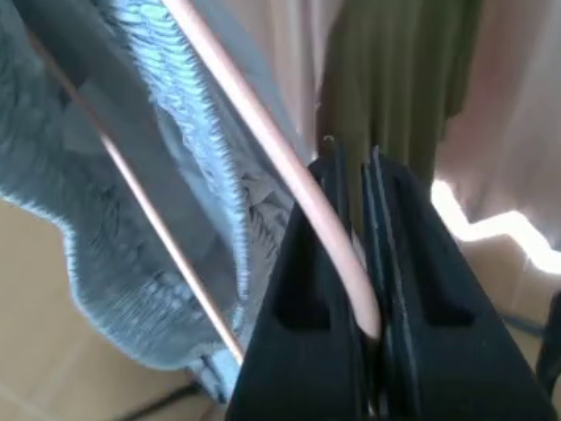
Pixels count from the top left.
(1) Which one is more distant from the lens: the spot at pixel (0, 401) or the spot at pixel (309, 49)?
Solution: the spot at pixel (0, 401)
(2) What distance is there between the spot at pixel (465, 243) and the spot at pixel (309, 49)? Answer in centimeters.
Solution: about 52.7 centimeters
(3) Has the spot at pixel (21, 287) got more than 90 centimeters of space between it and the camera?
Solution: yes
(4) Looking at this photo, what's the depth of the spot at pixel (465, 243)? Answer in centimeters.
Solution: about 109.2 centimeters
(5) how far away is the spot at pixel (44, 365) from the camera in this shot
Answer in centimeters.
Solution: about 112.2 centimeters
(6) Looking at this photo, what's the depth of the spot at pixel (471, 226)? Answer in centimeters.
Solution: about 108.4 centimeters
